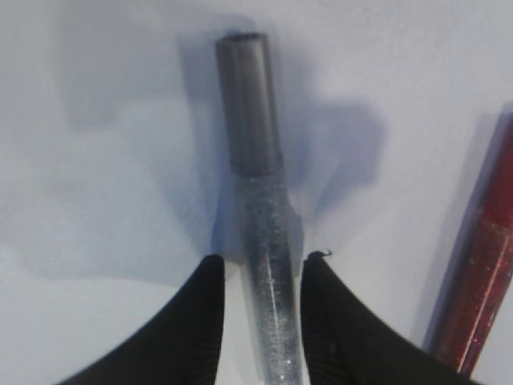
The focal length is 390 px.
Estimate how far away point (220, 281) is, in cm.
10.5
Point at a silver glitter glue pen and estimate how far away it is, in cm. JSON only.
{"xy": [260, 233], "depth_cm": 11.4}
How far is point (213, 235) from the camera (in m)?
0.12
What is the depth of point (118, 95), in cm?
9.9
